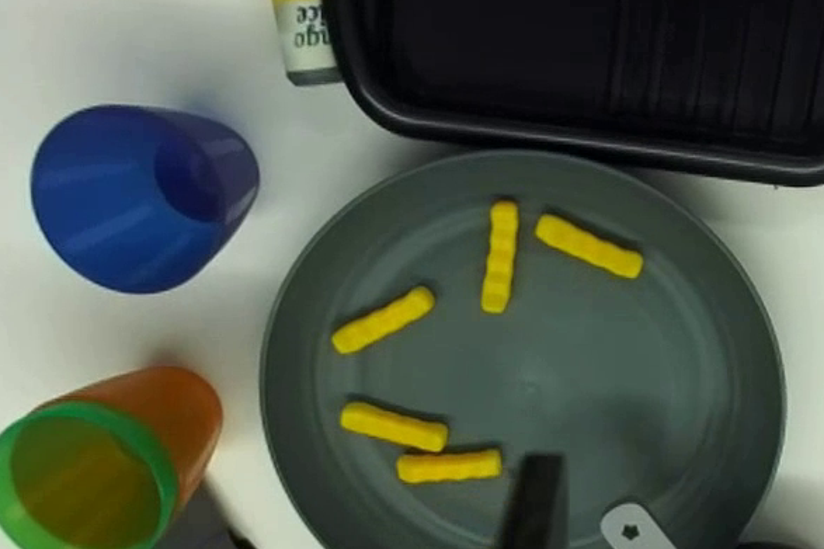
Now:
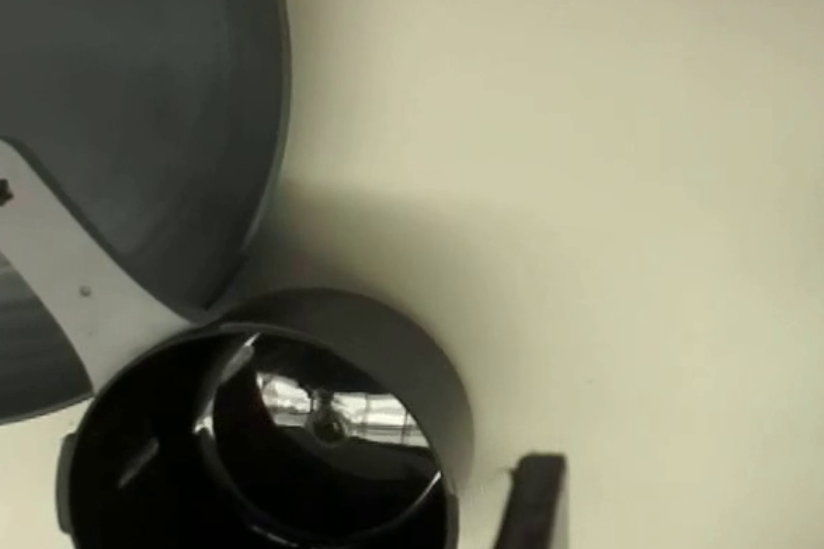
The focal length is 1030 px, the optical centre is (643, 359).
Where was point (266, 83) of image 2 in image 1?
[760, 432]
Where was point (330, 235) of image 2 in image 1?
[770, 503]
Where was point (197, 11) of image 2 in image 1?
[703, 374]
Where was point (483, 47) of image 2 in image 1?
out of view
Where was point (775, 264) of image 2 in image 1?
out of view
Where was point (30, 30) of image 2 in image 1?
[592, 385]
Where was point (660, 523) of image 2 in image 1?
out of view
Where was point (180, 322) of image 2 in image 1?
out of view
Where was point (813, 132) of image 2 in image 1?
out of view
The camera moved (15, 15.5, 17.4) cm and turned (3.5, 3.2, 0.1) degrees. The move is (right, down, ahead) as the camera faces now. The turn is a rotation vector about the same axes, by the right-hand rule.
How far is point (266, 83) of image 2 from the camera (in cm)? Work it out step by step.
Same point in image 1: (760, 432)
Lens distortion: small
Without the rotation = (760, 432) rotated by (-3.5, -3.2, -0.1) degrees = (703, 495)
Shift in x = 703 - 266 = 437 px
Pixels from centre = 703 - 643 = 60 px
Depth = (focal length * move right - pixels from centre * move ahead) / shift = (1030 * 15 - 60 * 17.4) / 437 = (15450 - 1044) / 437 = 14406 / 437 = 33.0 cm
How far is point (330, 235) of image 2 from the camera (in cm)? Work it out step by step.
Same point in image 1: (770, 503)
Lens distortion: small
Without the rotation = (770, 503) rotated by (-3.5, -3.2, -0.1) degrees = (713, 567)
Shift in x = 713 - 330 = 383 px
Pixels from centre = 713 - 643 = 70 px
Depth = (focal length * move right - pixels from centre * move ahead) / shift = (1030 * 15 - 70 * 17.4) / 383 = (15450 - 1218) / 383 = 14232 / 383 = 37.2 cm
